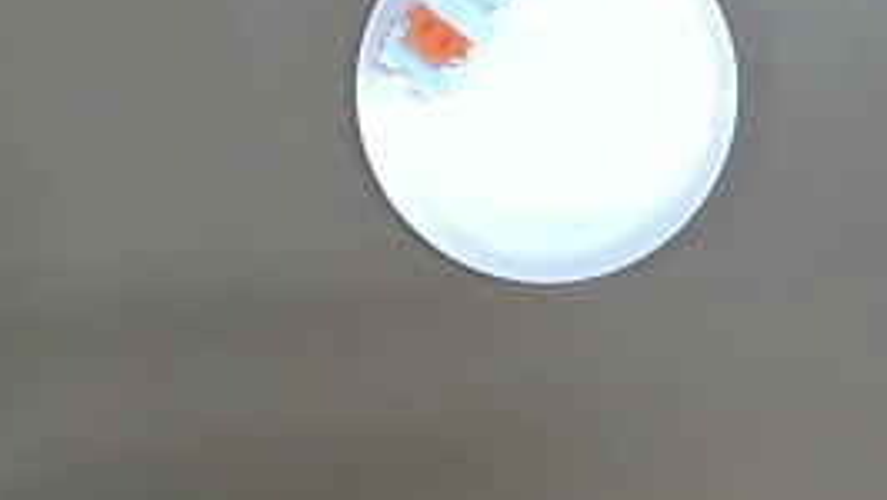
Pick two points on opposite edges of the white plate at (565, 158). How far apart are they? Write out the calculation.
Real size ≈ 18.3 cm
Edge pixels: (358, 91), (735, 91)
Size in the image = 735 - 358 = 377 px
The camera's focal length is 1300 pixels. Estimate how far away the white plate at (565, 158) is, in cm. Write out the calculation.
Distance = focal length * real size / size in the image = 1300 * 18.3 / 377 = 63.1 cm
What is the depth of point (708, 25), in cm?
62.6
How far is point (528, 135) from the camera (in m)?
0.64
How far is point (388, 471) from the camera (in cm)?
66.5
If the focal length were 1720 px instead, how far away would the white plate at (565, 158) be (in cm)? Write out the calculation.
Distance = focal length * real size / size in the image = 1720 * 18.3 / 377 = 83.5 cm
